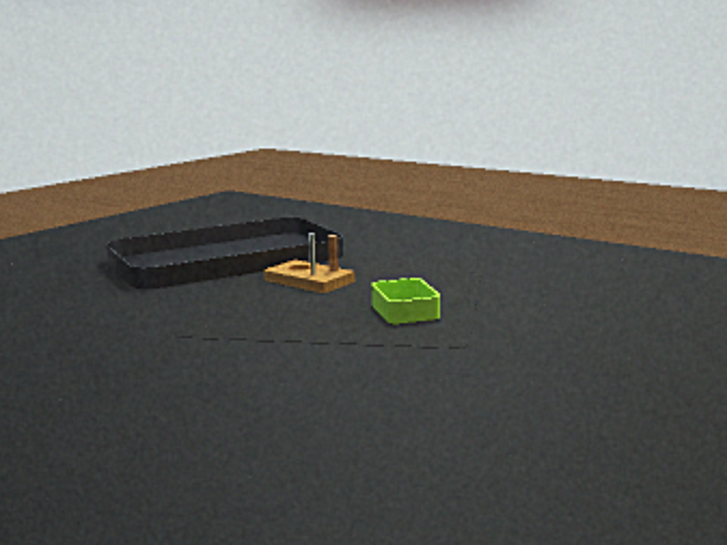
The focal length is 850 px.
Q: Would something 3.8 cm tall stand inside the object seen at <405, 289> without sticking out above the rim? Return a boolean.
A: false
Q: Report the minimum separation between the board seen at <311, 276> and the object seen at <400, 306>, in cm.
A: 6.4 cm
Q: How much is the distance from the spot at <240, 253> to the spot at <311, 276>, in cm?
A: 17.8 cm
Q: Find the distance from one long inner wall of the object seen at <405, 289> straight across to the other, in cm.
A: 4.8 cm
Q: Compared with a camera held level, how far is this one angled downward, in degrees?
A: 16 deg
